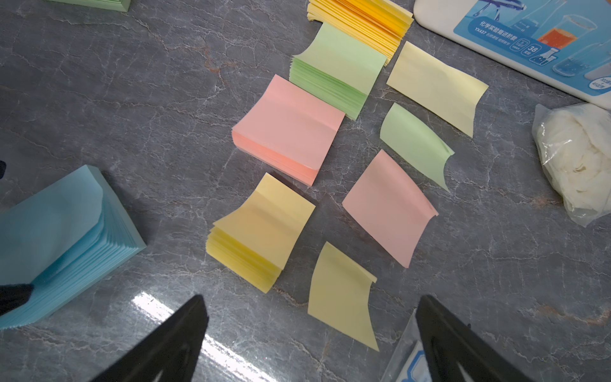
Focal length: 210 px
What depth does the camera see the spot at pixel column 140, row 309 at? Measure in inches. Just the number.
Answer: 6.6
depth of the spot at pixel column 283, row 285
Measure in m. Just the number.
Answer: 0.183
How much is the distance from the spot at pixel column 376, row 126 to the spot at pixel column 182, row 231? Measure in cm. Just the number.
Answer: 20.9
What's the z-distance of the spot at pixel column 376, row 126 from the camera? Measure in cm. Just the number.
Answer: 22.9
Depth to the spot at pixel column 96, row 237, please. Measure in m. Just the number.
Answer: 0.143
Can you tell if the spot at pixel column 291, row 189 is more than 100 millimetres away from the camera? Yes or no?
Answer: yes
